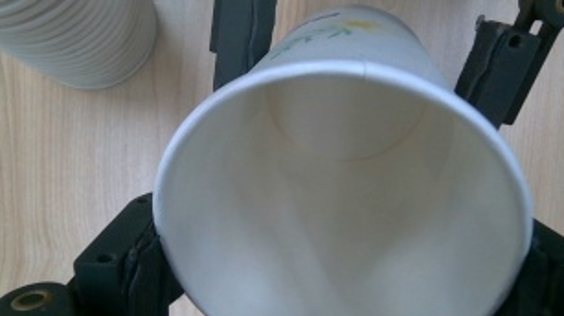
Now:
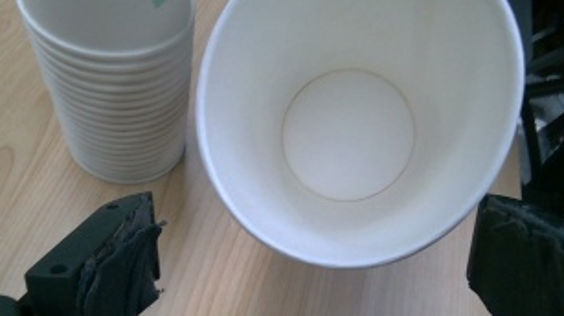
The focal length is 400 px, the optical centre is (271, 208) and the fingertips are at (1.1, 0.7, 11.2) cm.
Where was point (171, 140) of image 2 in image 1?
[141, 26]
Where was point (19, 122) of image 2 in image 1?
out of view
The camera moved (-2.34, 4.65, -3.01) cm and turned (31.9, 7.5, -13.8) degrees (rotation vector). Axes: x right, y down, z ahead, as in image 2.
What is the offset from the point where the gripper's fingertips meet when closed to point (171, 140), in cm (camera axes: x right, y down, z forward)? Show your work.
Match in image 1: (141, 26)
Lens distortion: small
Corrected for the turn = (141, 26) rotated by (-31.9, -7.5, 13.8) degrees = (116, 226)
Disparity in y = 226 - 140 = 86 px
Pixels from centre = 226 - 208 = 18 px
Depth = (focal length × move down - pixels from centre × move ahead) / disparity = (400 × 4.65 - 18 × (-3.01)) / 86 = (1860 - (-54.18)) / 86 = 1914.18 / 86 = 22.3 cm
Right of the camera = (x - centre x) × depth / focal length = (171 - 271) × 22.3 / 400 = -5.6 cm
Down from the camera = (y - centre y) × depth / focal length = (140 - 208) × 22.3 / 400 = -3.8 cm
From the fingertips = (right, down, depth) - fingertips = (-5.6, -3.8, 22.3) - (1.1, 0.7, 11.2) = (-6.7, -4.5, 11.1) cm
Between the fingers? no
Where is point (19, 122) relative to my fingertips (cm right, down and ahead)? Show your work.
Match in image 1: out of view, so can't triangulate
Estimated depth ≈ 24.5 cm
Right of the camera ≈ -15.6 cm
Down from the camera ≈ -5.4 cm
From the fingertips = (right, down, depth) - fingertips = (-15.6, -5.4, 24.5) - (1.1, 0.7, 11.2) = (-16.7, -6.1, 13.3) cm
Between the fingers? no
